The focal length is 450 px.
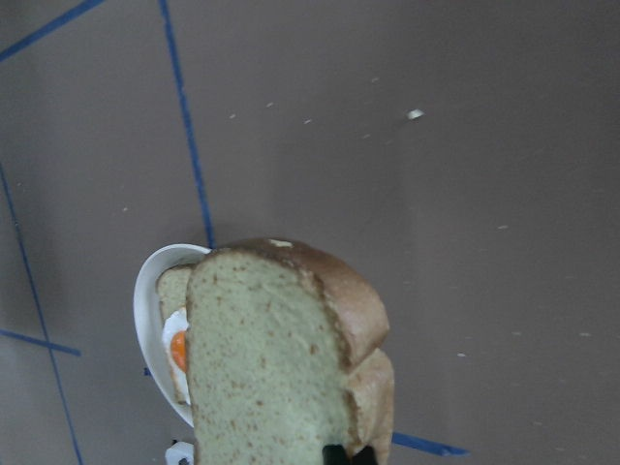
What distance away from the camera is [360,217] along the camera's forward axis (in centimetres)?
31.9

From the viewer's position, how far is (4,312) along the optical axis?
72.7 cm

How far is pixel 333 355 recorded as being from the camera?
0.131 metres

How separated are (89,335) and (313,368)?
0.543 meters

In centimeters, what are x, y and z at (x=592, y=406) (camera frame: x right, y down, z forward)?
(16.5, 10.3, 26.1)

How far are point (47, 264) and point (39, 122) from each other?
0.191 m

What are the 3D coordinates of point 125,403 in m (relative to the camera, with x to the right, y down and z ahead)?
(-0.238, 0.221, 0.573)

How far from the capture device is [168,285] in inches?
16.19

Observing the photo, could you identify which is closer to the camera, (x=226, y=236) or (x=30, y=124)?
(x=226, y=236)

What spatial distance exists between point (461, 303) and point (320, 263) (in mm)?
182

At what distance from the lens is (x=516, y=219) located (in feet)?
0.858

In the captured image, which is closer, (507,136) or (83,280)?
(507,136)

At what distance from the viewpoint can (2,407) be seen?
33.41 inches

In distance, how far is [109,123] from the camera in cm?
45.7

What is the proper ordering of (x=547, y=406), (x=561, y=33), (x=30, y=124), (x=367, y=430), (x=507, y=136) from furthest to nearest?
1. (x=30, y=124)
2. (x=547, y=406)
3. (x=507, y=136)
4. (x=561, y=33)
5. (x=367, y=430)

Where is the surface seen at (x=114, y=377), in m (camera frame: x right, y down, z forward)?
(-0.251, 0.187, 0.572)

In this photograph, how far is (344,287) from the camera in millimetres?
137

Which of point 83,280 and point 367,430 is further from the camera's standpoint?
point 83,280

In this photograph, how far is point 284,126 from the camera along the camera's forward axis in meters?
0.338

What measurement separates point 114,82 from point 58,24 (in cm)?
10.6

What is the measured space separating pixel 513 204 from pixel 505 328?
3.10 inches

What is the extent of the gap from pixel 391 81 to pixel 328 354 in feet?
0.675

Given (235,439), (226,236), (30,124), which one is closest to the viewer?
(235,439)
